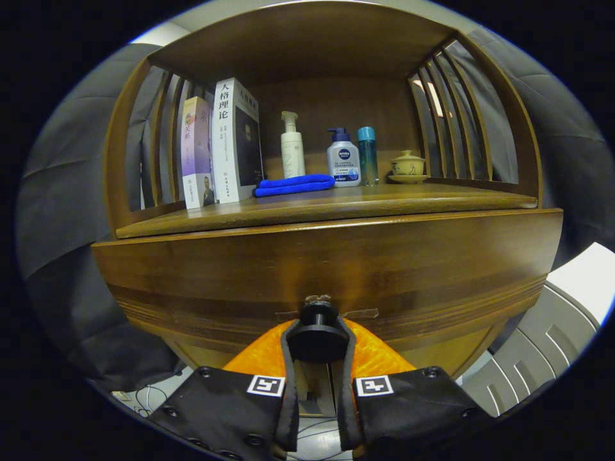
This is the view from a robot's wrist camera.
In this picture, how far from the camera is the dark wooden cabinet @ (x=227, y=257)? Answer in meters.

0.135 m.

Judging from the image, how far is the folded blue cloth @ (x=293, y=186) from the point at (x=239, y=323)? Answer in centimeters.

25.7 cm.

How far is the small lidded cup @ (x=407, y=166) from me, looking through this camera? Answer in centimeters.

37.2 cm.

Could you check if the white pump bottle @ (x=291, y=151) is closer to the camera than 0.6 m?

Yes.

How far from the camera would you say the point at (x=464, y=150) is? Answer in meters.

0.270 m.

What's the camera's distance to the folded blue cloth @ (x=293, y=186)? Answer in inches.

13.4 in.

